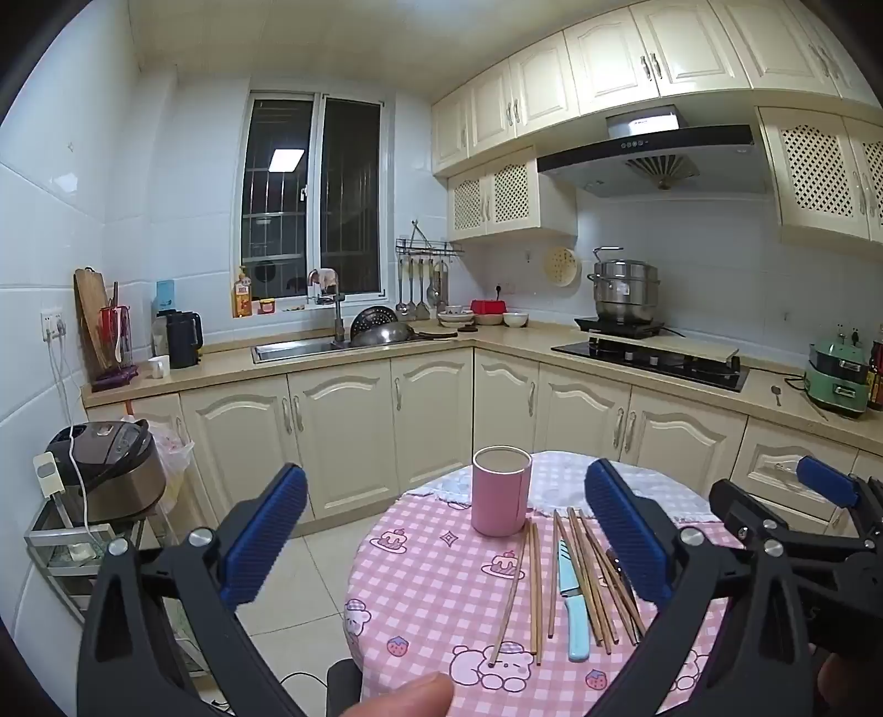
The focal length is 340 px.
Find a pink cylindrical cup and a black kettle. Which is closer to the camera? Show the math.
Pink cylindrical cup: pixel (501, 511), depth ≈ 42.4 cm
Black kettle: pixel (182, 325), depth ≈ 106.8 cm
Depths: 42.4 < 106.8
Closer: pink cylindrical cup
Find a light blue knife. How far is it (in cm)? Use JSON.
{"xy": [578, 618], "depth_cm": 27.5}
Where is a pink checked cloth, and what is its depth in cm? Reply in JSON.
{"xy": [430, 583], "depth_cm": 35.0}
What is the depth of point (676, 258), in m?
1.211
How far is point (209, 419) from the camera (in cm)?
100.4
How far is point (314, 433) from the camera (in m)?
1.252
